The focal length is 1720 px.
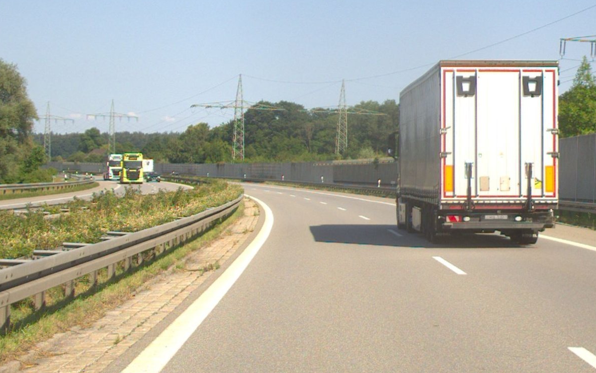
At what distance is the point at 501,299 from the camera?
21806 millimetres

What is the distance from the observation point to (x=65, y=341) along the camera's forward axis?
16.0 meters

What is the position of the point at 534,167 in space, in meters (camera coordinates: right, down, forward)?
(4.89, -0.39, 35.56)

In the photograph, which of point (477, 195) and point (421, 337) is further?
point (477, 195)

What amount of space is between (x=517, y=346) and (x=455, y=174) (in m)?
20.5

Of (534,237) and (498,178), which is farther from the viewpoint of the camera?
(534,237)

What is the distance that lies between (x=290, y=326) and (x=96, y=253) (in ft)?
9.26

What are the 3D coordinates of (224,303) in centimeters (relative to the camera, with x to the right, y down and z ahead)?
(-91, 142, 2113)

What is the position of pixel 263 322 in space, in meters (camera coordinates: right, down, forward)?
(-0.36, 1.44, 18.42)

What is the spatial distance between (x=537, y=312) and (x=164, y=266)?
8.76m

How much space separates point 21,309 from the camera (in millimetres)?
15484

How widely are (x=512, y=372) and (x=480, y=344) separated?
237 centimetres

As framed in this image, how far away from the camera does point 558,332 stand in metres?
17.2

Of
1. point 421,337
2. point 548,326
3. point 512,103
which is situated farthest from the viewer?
point 512,103

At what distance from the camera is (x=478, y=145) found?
117ft

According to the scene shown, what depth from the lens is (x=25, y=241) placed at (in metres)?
17.2

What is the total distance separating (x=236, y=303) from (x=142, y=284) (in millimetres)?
2117

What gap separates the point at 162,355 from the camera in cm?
1499

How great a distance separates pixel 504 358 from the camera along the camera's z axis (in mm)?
14688

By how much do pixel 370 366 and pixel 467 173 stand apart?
71.4ft

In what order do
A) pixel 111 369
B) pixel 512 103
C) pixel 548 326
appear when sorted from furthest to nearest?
1. pixel 512 103
2. pixel 548 326
3. pixel 111 369

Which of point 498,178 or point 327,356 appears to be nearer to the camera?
point 327,356

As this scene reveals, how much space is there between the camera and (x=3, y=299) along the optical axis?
1294 centimetres
